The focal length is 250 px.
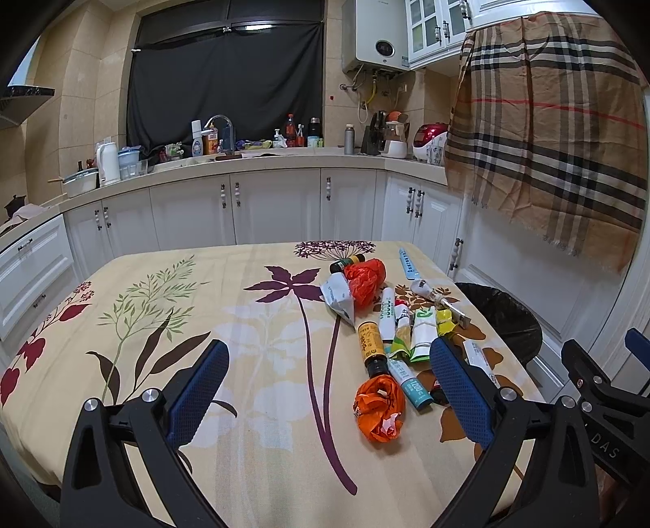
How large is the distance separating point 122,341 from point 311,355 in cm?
25.7

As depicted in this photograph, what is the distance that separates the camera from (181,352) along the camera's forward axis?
0.243 meters

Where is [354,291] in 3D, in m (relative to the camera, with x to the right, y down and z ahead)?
(0.033, 0.024, 0.314)

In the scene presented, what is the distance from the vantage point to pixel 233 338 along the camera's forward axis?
274 mm

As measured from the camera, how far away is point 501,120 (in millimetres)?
438

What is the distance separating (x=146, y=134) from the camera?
1225 mm

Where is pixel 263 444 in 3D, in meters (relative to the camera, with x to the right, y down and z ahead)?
(-0.053, 0.139, 0.163)

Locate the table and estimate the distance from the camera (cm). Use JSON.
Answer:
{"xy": [162, 325], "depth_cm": 27.9}

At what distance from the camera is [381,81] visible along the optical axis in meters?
1.376

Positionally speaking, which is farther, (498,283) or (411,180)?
(411,180)

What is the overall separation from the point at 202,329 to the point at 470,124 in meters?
0.829

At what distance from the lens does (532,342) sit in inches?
14.12

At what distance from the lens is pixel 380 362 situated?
22.9 centimetres

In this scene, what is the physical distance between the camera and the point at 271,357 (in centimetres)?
25.4

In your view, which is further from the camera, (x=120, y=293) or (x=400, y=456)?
(x=120, y=293)

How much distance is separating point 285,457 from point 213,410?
0.080m

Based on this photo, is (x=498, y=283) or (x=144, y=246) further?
(x=144, y=246)

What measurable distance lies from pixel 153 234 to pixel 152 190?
0.762 ft
